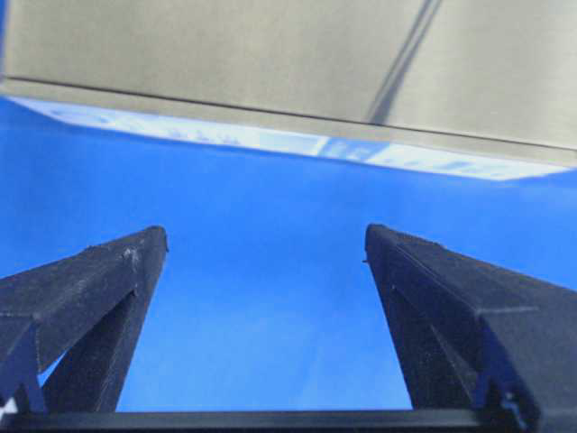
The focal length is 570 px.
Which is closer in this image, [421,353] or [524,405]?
[524,405]

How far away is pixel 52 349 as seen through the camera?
0.320 ft

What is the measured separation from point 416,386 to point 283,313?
5.43 inches

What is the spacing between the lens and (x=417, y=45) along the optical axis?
0.193m

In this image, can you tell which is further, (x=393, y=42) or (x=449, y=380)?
(x=393, y=42)

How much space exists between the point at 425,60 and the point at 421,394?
11.5cm

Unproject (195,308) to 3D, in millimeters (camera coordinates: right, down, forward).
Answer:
(-38, 44, 262)

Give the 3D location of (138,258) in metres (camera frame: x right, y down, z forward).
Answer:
(-0.034, 0.011, 0.141)

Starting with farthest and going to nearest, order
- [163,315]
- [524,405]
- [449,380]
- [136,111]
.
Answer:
1. [163,315]
2. [136,111]
3. [449,380]
4. [524,405]

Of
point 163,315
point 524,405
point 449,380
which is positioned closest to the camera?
point 524,405

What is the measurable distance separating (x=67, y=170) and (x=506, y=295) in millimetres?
213

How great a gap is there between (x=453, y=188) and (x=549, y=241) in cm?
5.1

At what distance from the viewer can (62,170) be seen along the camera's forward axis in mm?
262

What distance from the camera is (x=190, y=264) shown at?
263 millimetres

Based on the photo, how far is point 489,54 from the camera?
0.194m

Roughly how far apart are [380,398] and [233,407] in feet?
0.222

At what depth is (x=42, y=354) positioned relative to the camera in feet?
0.309

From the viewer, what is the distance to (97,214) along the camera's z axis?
26.2 centimetres

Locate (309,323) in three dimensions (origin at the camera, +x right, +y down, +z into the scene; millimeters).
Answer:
(14, 51, 263)

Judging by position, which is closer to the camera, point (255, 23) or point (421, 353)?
point (421, 353)

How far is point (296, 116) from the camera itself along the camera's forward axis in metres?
0.192

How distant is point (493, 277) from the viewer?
4.43 inches
